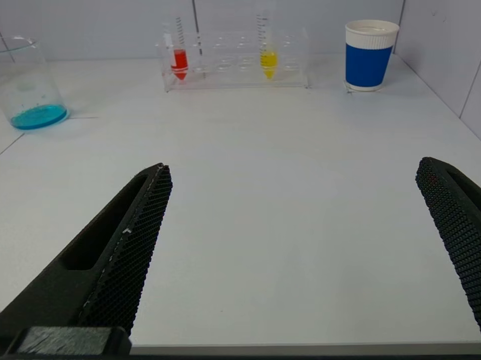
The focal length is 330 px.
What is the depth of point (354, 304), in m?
0.228
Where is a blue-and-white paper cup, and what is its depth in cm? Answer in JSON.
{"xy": [372, 34], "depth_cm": 44.4}
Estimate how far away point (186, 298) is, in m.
0.234
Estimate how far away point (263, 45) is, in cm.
54.4
